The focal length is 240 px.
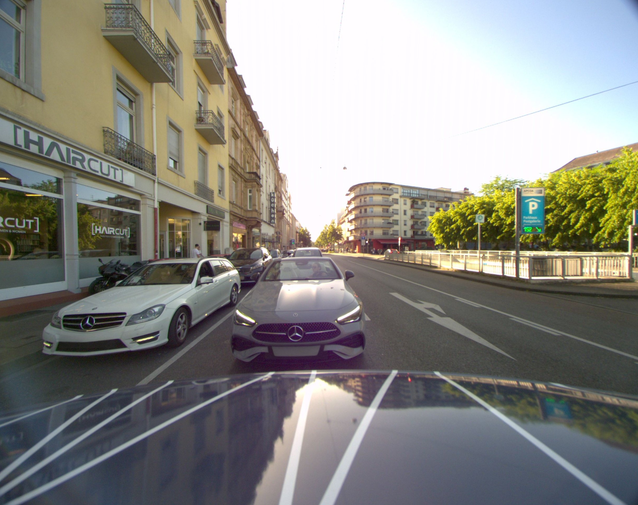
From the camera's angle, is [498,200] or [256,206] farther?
[498,200]

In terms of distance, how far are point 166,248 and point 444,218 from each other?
33.5 metres

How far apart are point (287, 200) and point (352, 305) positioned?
2456 inches

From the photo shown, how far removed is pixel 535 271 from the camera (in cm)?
960

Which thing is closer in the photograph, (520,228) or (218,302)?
(218,302)

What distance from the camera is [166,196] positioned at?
35.6 feet

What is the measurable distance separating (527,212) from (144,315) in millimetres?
13693

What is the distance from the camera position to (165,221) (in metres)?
13.2

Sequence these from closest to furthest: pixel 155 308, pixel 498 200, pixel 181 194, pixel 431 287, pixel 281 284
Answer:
pixel 155 308 < pixel 281 284 < pixel 431 287 < pixel 181 194 < pixel 498 200

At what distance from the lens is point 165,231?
1322cm

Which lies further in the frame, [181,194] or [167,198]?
[181,194]

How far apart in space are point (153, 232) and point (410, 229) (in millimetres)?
64890

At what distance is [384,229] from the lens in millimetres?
62084

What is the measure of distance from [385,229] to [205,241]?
53592 millimetres

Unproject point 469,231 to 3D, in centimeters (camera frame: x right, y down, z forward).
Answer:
(1800, -255, 2901)

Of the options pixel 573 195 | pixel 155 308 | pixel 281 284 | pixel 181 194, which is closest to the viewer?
pixel 155 308

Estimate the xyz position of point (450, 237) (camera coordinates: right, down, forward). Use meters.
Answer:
(17.52, -2.05, 32.32)

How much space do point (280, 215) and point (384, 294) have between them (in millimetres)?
39540

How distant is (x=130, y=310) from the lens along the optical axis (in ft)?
11.8

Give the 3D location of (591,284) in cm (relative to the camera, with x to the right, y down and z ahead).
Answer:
(1074, 128, 965)

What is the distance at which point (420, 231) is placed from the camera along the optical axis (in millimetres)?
67784

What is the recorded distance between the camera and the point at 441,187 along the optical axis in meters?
77.3

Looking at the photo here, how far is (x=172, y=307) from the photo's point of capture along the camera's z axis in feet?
12.7
